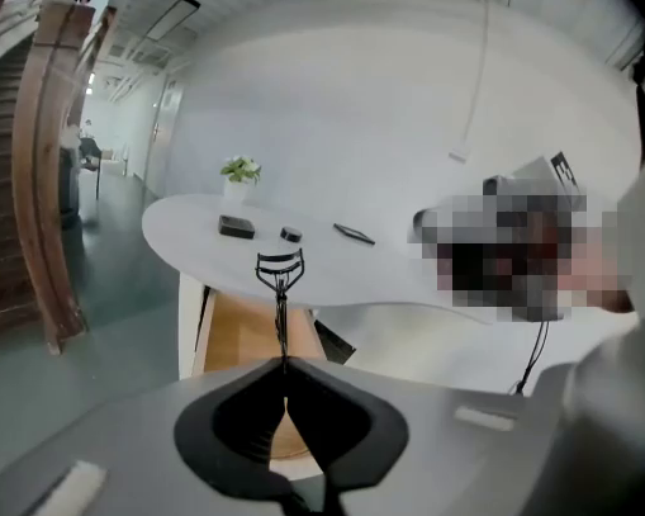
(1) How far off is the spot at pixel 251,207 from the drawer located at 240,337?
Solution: 38.4 centimetres
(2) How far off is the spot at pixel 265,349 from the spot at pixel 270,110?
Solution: 159.6 centimetres
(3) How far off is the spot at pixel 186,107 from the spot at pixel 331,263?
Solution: 280.3 centimetres
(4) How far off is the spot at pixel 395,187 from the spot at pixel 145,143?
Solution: 419.6 centimetres
